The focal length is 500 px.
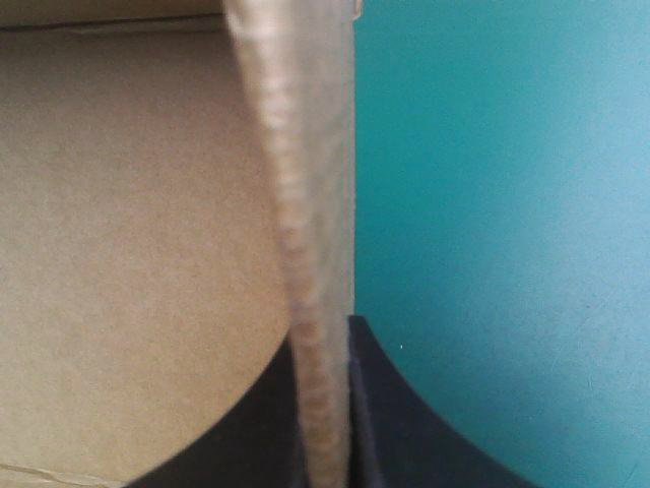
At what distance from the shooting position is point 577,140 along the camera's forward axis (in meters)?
0.435

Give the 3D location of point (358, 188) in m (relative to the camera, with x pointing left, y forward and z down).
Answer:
(-0.036, 0.529, -0.034)

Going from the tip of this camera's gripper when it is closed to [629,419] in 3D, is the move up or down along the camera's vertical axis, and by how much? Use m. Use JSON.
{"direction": "down", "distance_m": 0.102}

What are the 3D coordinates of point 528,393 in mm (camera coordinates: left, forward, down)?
(-152, 377, 129)

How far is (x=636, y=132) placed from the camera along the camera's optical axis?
41.4cm

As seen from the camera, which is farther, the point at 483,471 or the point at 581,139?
the point at 581,139

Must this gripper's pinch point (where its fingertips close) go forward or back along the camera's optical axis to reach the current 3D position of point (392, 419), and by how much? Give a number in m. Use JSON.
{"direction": "back", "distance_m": 0.046}

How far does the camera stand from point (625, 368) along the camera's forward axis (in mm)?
354

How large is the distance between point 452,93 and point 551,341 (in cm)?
26.4

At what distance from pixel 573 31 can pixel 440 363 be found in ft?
1.098

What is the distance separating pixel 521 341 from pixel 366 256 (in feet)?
0.525

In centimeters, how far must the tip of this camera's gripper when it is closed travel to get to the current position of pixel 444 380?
31.9

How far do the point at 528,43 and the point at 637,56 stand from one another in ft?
0.320

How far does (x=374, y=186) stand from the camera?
0.520 m

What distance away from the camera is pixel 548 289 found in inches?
15.72

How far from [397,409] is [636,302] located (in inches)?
14.15

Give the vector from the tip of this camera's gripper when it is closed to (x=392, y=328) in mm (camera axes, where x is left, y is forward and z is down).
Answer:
(-60, 326, 65)

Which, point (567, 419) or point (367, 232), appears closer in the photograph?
point (567, 419)

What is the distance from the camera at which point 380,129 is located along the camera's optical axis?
0.546m

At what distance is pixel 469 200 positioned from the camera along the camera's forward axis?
1.514 ft

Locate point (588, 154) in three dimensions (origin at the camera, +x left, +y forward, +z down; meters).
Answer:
(-0.223, 0.426, -0.056)

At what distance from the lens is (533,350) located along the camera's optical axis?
1.271ft

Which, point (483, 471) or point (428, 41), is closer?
point (483, 471)

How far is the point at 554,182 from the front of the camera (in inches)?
16.95

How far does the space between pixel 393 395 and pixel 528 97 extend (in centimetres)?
45.4

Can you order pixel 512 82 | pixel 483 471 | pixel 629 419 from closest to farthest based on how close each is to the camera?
pixel 483 471 < pixel 629 419 < pixel 512 82

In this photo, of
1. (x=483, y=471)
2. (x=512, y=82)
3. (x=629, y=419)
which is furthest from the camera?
(x=512, y=82)
